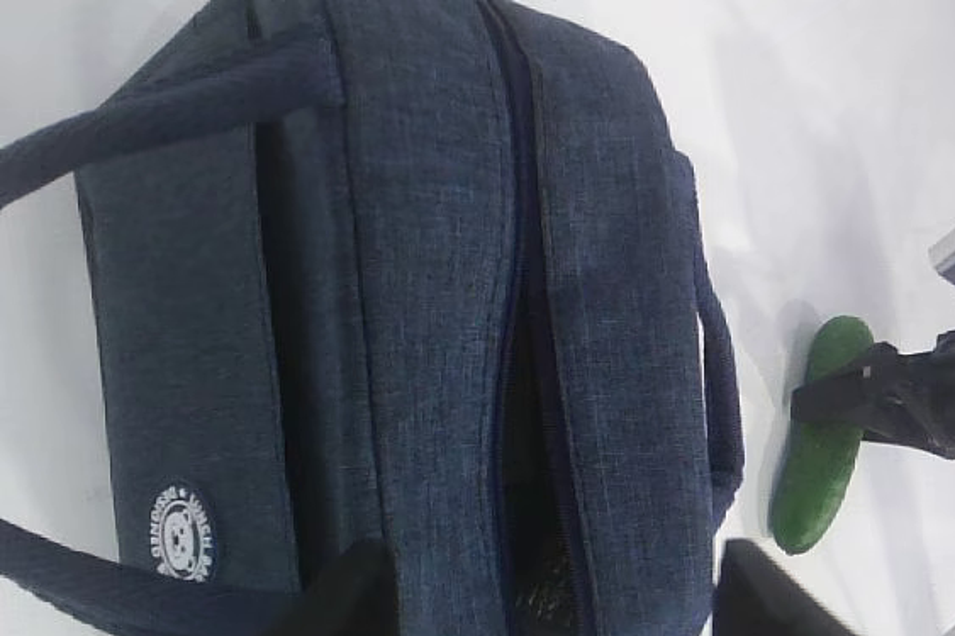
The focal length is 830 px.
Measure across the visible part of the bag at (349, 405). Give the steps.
Real size ≈ 23.0 cm
Endpoints: (106, 405), (737, 405)
Size in pixels = 737 - 106 = 631 px
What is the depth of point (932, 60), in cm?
70.4
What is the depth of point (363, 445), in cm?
18.1
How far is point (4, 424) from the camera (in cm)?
30.1
